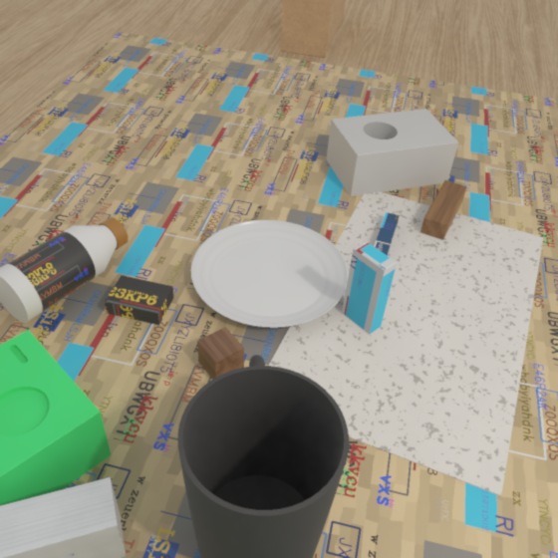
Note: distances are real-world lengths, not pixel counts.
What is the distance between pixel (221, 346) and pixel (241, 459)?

around 10.5 cm

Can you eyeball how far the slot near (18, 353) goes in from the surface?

around 0.4 cm

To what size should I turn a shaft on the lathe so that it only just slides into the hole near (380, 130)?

around 4.1 cm

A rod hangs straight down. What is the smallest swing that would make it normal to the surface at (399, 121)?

around 0 deg

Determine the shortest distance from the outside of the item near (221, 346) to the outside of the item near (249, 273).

around 2.2 cm

